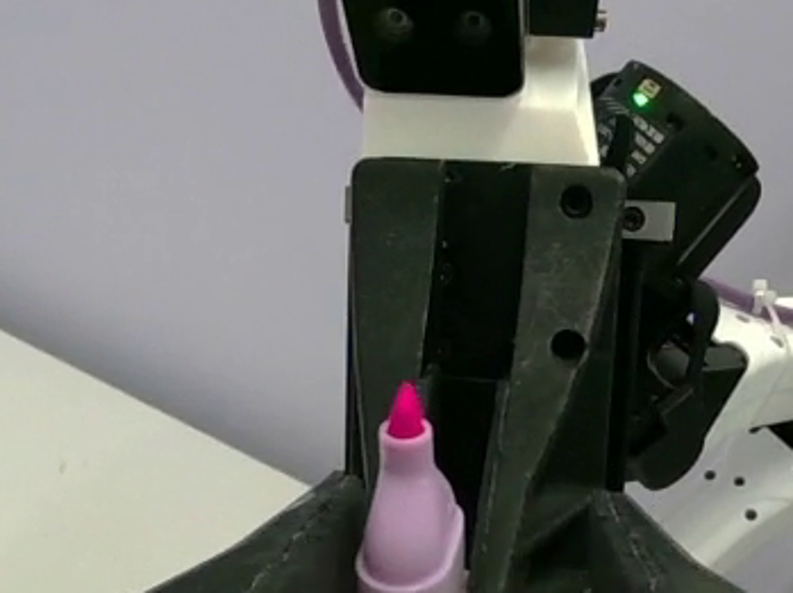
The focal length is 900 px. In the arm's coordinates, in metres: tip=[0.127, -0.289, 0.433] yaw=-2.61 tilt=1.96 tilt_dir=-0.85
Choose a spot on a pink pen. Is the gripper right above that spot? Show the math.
Pink pen: pixel (412, 562)
Where the gripper would land: below the picture
Error right in the picture ≈ -0.008 m
Error up in the picture ≈ -0.020 m, ignoring height (the point only appears above the landing spot because of the viewpoint)
Picture right, in the arm's axes = (cos(yaw), sin(yaw)) = (cos(-2.61), sin(-2.61)) = (-0.862, -0.507)
Picture up, in the arm's axes = (-sin(yaw), cos(yaw)) = (0.507, -0.862)
Move = error right × picture right + error up × picture up = -0.008 × (-0.862, -0.507) + (-0.020) × (0.507, -0.862) = (-0.003, 0.021) m
New position = tip + move = (0.127, -0.289) + (-0.003, 0.021) = (0.124, -0.268) m
Distance to move = √((-0.003)² + 0.021²) = 0.021 m
Lined up (within 0.02 m)? 0.021 ≥ 0.02, so no
